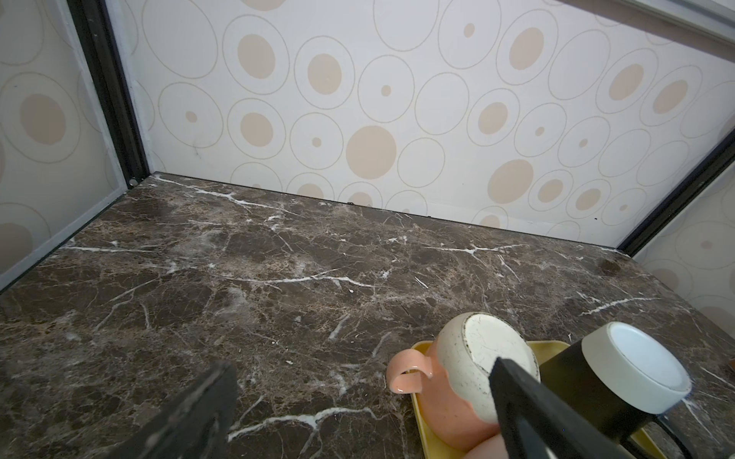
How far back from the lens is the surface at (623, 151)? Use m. 0.572 m
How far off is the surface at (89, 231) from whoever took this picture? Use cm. 33.7 cm
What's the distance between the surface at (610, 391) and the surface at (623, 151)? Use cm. 56.2 cm
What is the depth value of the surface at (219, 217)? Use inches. 16.4 in
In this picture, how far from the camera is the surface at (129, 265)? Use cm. 31.3 cm
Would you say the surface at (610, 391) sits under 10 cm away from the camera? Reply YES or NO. NO
